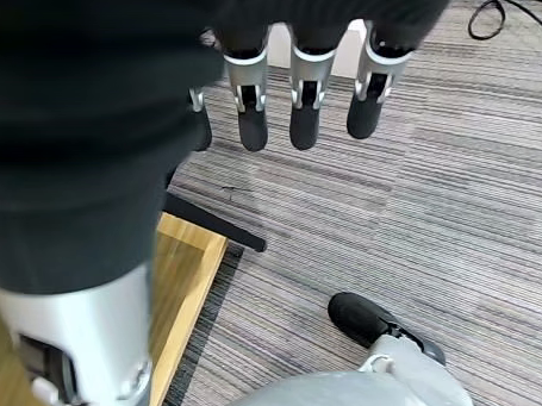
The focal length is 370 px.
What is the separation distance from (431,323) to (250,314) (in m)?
0.282

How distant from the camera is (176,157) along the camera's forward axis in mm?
61

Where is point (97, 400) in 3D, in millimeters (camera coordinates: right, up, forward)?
(-35, -40, 70)

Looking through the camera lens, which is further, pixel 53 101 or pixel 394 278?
pixel 394 278

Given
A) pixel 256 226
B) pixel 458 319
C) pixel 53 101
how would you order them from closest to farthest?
pixel 53 101 → pixel 458 319 → pixel 256 226

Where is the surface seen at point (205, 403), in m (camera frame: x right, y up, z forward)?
(-0.113, -0.346, 0.618)

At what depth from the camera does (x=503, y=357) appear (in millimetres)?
523

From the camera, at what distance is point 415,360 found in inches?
15.90

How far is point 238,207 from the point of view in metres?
0.715

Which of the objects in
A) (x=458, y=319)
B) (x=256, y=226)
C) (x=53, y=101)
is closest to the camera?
(x=53, y=101)

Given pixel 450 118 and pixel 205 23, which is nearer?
pixel 205 23

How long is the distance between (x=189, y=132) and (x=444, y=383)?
410 mm

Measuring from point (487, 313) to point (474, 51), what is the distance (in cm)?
42.3

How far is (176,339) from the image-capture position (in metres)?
0.568

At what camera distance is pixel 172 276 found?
0.593 metres

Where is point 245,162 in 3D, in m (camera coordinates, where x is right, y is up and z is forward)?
(-0.050, 0.080, 0.740)

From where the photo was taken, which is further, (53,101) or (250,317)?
(250,317)

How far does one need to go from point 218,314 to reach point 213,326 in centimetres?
2.3

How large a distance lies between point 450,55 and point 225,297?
0.571 metres

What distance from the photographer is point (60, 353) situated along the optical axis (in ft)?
0.199

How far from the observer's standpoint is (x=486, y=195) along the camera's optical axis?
591 mm

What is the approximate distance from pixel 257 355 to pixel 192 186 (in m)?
0.359

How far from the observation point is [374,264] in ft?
1.986
